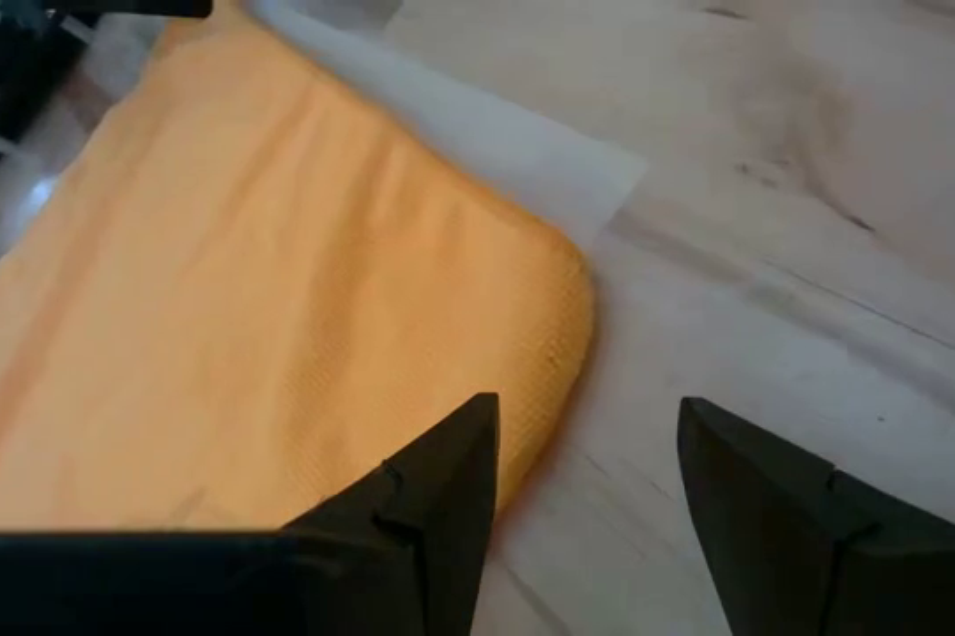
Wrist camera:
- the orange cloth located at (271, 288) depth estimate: 8 inches.
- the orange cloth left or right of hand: Left.
